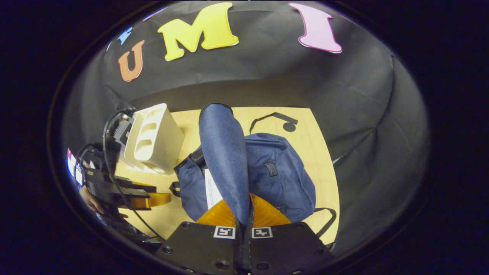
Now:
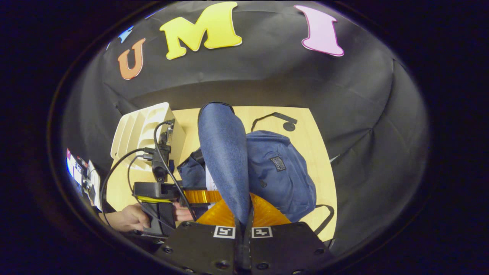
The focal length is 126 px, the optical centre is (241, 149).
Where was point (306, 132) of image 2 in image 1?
[307, 133]
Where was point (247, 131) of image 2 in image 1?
[246, 133]
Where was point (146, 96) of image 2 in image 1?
[146, 97]
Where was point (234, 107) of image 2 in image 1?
[233, 108]
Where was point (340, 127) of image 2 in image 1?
[342, 127]
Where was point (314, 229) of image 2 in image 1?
[315, 231]
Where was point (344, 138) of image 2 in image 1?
[347, 139]
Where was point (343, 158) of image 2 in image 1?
[346, 159]
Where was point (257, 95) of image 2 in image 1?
[256, 95]
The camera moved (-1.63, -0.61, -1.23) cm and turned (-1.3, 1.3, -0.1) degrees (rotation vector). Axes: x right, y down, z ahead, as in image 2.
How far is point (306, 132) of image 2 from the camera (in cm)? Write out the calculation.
In image 1: (307, 133)
Lens distortion: too large to triangulate
Estimated depth ≈ 49.1 cm
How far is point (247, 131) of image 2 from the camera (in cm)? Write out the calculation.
In image 1: (246, 133)
Lens distortion: small
Without the rotation = (246, 133) rotated by (1.3, -1.3, 0.1) degrees = (243, 130)
Shift in x = 243 - 247 = -4 px, too small to triangulate
Estimated depth ≈ 51.6 cm
